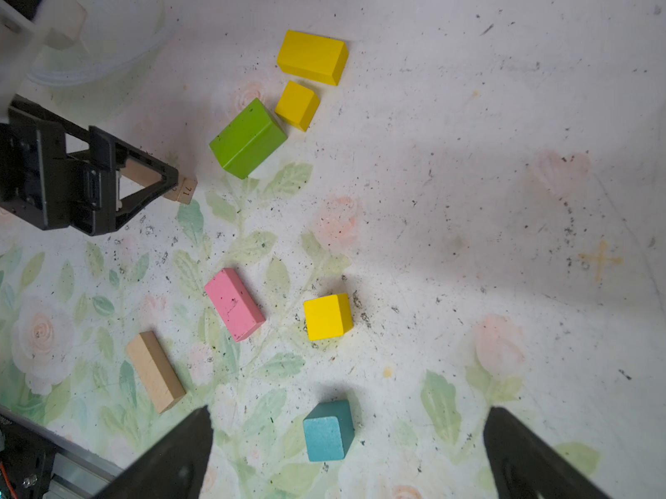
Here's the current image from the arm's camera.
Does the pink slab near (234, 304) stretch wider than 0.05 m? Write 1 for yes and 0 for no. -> 0
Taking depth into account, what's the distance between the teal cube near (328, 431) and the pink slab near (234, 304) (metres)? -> 0.131 m
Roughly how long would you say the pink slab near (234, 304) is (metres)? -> 0.062 m
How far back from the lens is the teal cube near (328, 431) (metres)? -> 0.211 m
